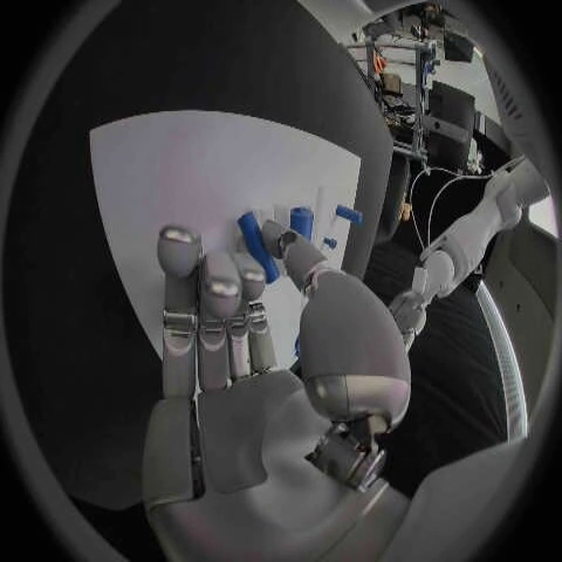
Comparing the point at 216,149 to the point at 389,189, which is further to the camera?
the point at 389,189

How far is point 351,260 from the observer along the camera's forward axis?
17.84 inches

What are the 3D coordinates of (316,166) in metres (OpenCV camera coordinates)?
(0.051, -0.115, 0.175)

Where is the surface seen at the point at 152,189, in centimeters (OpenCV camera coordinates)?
(-7.9, -4.7, 7.6)

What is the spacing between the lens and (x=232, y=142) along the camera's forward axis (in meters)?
0.10

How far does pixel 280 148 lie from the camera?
132 mm

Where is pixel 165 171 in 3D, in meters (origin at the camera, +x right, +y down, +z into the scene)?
(-0.072, -0.057, 0.078)

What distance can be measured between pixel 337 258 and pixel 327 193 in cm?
15.3

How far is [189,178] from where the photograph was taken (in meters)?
0.09

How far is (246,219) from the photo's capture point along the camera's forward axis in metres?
0.13

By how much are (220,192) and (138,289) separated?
8.6 centimetres

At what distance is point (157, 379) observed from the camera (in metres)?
0.12

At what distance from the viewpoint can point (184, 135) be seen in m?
0.08

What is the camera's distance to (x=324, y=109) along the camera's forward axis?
6.07 inches

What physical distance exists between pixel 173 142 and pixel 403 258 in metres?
2.70

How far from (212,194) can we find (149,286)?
0.07m

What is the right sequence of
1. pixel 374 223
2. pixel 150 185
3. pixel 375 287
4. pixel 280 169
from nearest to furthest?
1. pixel 150 185
2. pixel 280 169
3. pixel 374 223
4. pixel 375 287

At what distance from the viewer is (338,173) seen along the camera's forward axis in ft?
0.71

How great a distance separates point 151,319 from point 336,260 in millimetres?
330

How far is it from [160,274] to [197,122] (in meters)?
0.09

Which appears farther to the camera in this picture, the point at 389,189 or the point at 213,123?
the point at 389,189

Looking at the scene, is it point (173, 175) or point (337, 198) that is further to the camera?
point (337, 198)

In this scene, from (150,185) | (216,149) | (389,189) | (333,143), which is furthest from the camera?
(389,189)
